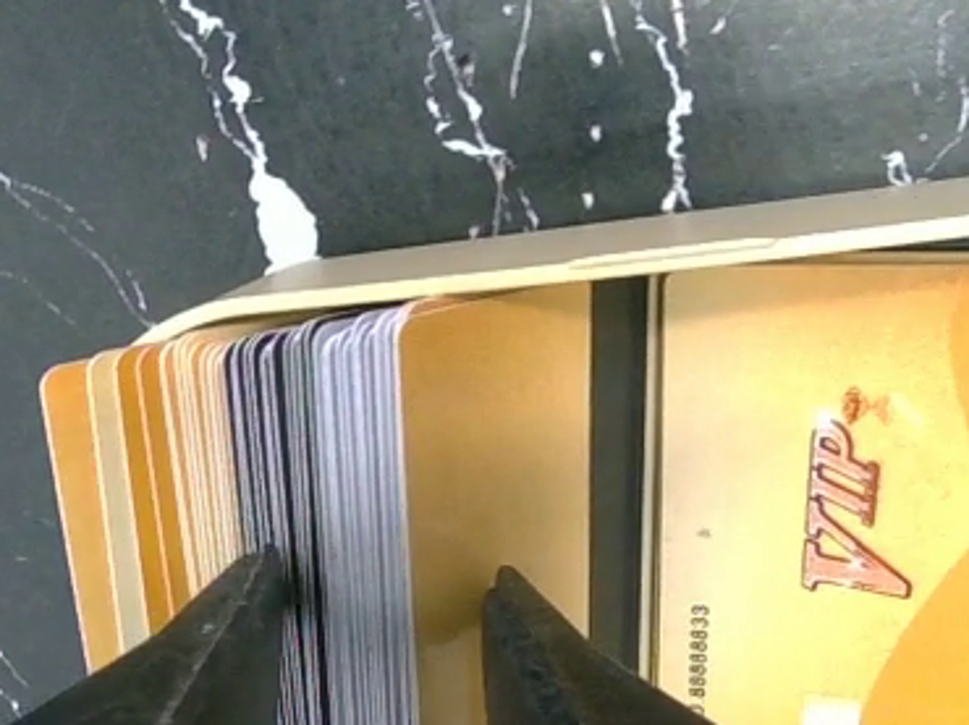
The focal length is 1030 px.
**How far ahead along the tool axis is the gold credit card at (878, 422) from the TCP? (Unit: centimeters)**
about 1.8cm

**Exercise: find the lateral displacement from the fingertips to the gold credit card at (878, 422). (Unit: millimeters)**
72mm to the right

